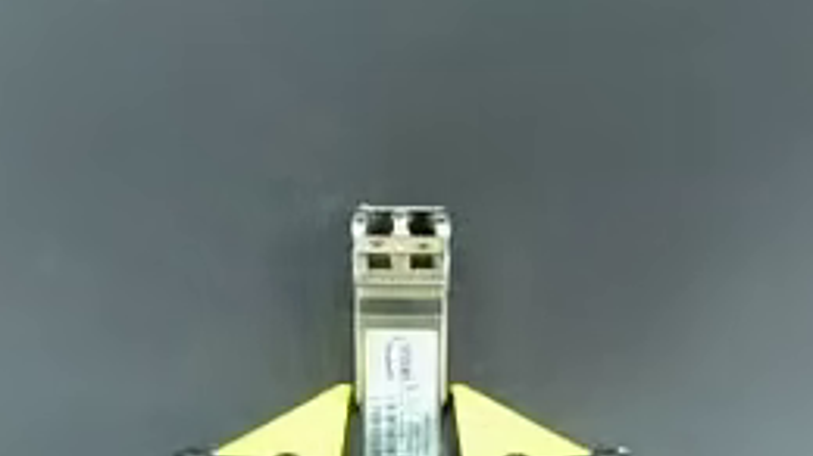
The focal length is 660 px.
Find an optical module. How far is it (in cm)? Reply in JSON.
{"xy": [398, 313], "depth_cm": 9.8}
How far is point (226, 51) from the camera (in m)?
0.108
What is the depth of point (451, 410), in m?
0.096
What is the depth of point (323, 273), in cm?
10.7
